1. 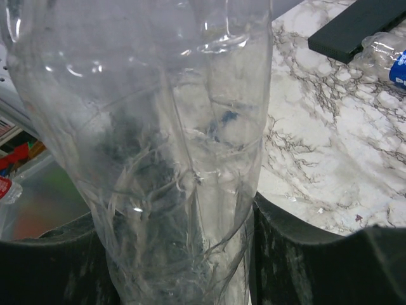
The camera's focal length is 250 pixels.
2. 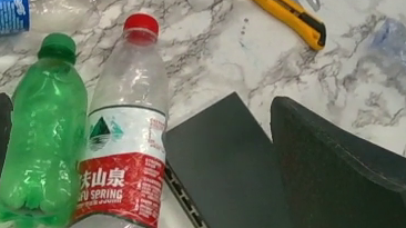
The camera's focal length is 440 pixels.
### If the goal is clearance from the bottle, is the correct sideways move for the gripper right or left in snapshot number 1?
left

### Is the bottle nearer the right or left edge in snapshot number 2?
left

